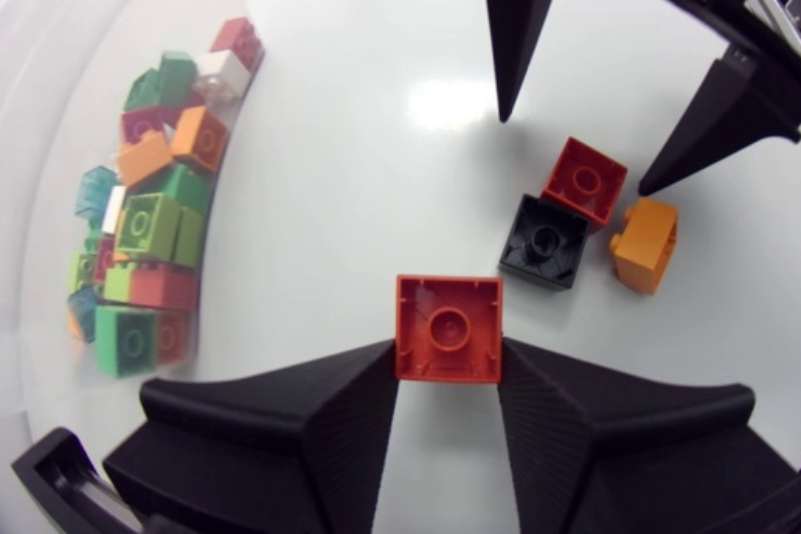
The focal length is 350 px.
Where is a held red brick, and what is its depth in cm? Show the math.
Pixel: (449, 329)
Edges: (446, 383), (449, 277)
Size in pixels = sqrt((449 - 446)**2 + (383 - 277)**2) = 106 px
Real size ~ 3.1 cm
Depth = focal length * real size / size in pixels = 350 * 3.1 / 106 = 10.2 cm
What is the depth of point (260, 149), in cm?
18.3
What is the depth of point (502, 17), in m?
0.106
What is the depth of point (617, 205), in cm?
16.3
